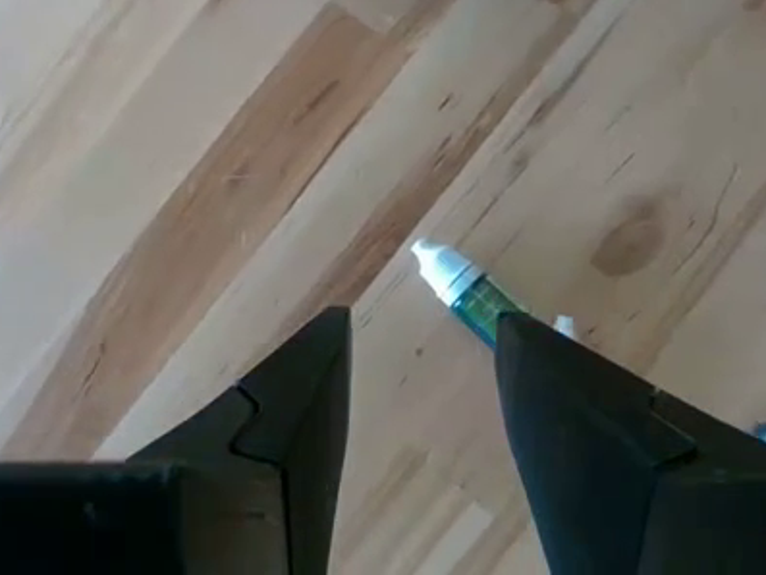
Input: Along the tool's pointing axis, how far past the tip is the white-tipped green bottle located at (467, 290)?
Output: The fingertips would come level with the white-tipped green bottle located at (467, 290) after a forward move of 10.6 cm.
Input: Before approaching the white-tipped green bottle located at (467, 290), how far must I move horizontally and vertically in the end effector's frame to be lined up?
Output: Aligning the claw with the white-tipped green bottle located at (467, 290) in the tool frame takes 2.2 cm to the right and 4.0 cm down.
